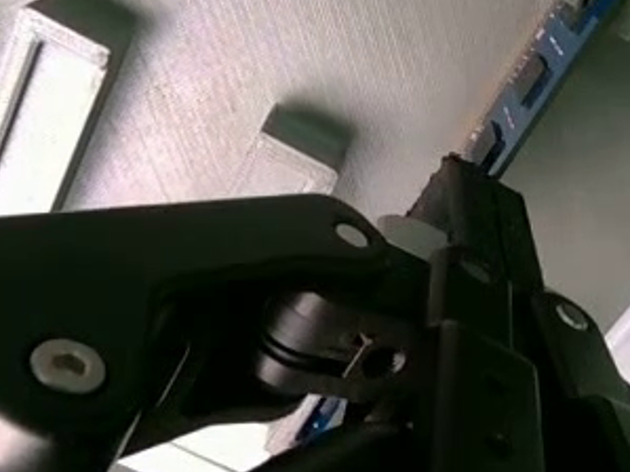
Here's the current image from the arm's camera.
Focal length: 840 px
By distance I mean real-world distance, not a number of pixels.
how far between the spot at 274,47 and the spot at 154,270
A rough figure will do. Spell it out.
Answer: Three inches
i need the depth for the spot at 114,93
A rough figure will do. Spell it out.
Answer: Seven inches
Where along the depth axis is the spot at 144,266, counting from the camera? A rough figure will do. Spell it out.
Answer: Four inches
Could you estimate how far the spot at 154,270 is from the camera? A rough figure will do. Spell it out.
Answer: Four inches
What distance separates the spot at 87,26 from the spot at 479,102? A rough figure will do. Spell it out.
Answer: Three inches
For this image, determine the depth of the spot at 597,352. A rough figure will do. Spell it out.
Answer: Five inches
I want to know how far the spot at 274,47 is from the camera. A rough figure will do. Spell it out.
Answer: Seven inches
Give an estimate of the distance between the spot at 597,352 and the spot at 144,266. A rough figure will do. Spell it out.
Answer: Three inches
